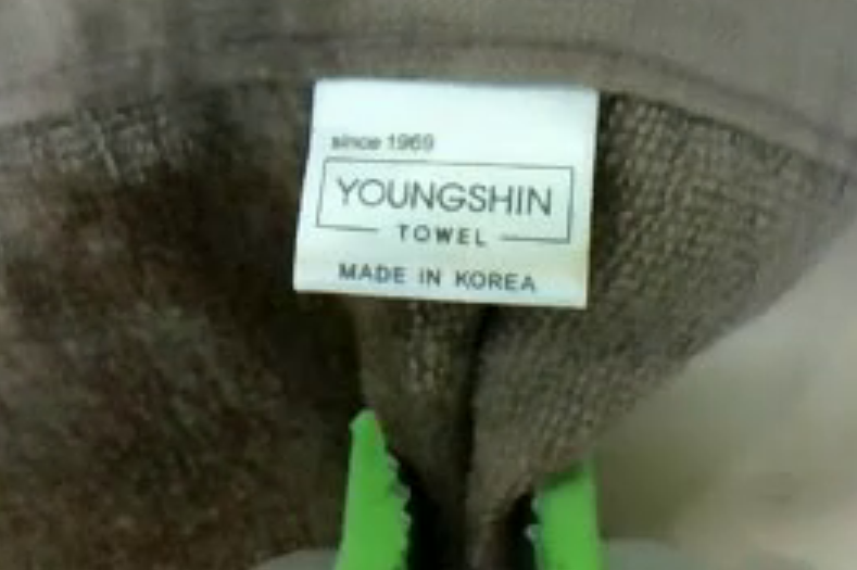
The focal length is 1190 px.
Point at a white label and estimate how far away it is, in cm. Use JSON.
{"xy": [444, 190], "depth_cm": 12.9}
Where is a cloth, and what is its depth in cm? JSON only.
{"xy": [11, 115], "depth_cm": 13.3}
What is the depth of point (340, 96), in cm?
13.1
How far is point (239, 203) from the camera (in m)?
0.14
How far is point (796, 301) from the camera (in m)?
0.16
